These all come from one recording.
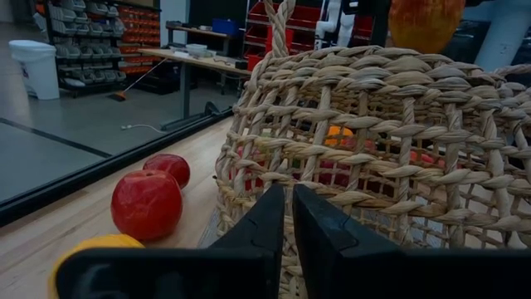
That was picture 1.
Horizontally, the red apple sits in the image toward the left.
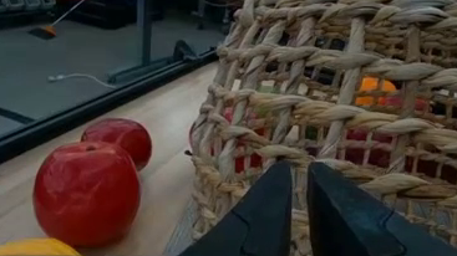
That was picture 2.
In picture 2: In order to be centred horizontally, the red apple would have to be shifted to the right.
